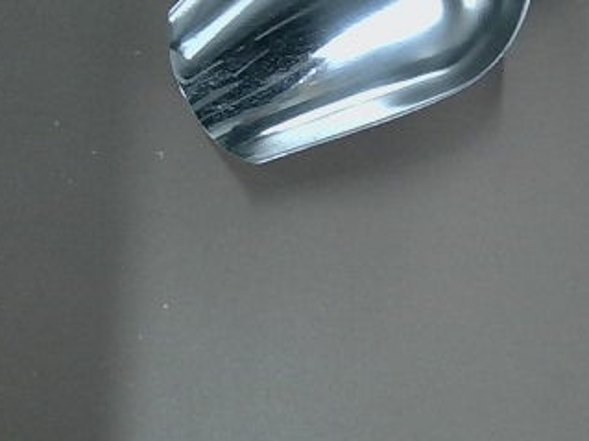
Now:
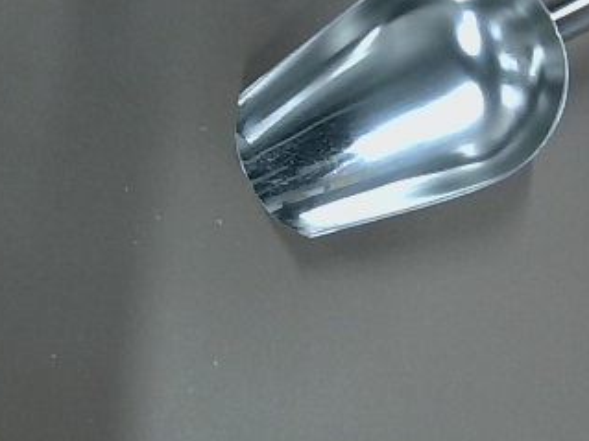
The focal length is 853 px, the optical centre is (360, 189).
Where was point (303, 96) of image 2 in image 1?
[243, 5]
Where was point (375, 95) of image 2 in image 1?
[323, 0]
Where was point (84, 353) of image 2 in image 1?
[23, 302]
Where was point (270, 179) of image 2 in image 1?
[213, 104]
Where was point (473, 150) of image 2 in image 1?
[433, 57]
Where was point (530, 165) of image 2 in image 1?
[496, 70]
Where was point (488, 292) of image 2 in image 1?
[460, 215]
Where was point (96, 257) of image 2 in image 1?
[30, 198]
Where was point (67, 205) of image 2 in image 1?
out of view
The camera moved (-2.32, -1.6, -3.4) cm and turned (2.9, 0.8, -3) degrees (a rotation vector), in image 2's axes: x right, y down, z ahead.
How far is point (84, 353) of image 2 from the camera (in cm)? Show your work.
Same point in image 1: (23, 302)
Lens distortion: small
Without the rotation = (23, 302) rotated by (-2.9, -0.8, 3) degrees = (0, 329)
Parallax in x = 0 - 84 = -84 px
Pixels from centre = 0 - 360 = -360 px
Depth = (focal length · move right - pixels from centre · move ahead) / parallax = (853 · (-2.32) - (-360) · (-3.4)) / (-84) = (-1978.96 - 1224) / (-84) = -3202.96 / (-84) = 38.1 cm
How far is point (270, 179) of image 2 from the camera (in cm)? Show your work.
Same point in image 1: (213, 104)
Lens distortion: small
Without the rotation = (213, 104) rotated by (-2.9, -0.8, 3) degrees = (205, 139)
Parallax in x = 205 - 270 = -65 px
Pixels from centre = 205 - 360 = -155 px
Depth = (focal length · move right - pixels from centre · move ahead) / parallax = (853 · (-2.32) - (-155) · (-3.4)) / (-65) = (-1978.96 - 527) / (-65) = -2505.96 / (-65) = 38.6 cm
